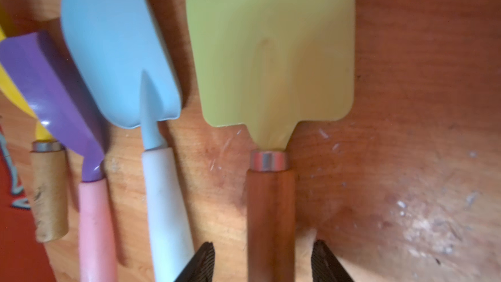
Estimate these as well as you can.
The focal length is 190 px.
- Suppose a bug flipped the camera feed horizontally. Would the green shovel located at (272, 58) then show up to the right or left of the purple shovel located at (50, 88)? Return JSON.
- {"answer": "left"}
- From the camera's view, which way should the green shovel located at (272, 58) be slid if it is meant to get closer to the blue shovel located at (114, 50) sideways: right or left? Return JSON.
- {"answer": "left"}
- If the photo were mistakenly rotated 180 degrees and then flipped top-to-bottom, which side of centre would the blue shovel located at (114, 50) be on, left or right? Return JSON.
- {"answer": "right"}
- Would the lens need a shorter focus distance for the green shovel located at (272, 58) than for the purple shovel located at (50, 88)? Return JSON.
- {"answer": "yes"}
